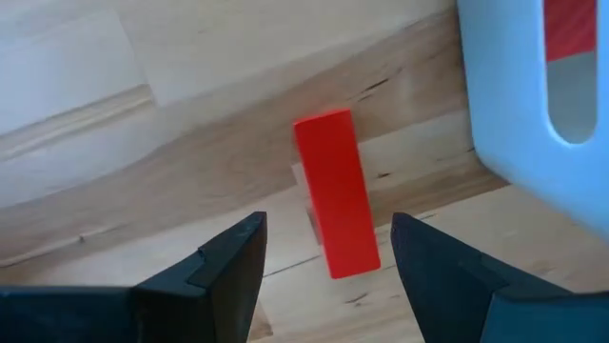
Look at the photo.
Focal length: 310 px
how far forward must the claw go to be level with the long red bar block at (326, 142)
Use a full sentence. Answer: Only counting the approach direction, the long red bar block at (326, 142) is forward of the fingertip plane by 1.2 inches.
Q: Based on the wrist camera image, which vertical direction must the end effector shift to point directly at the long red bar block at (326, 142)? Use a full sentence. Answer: To face the long red bar block at (326, 142) head-on, the arm should shift in its camera frame up.
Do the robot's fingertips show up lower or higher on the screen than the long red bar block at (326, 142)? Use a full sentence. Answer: The robot's fingertips are lower in the image.
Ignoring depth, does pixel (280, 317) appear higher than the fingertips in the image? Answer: No.
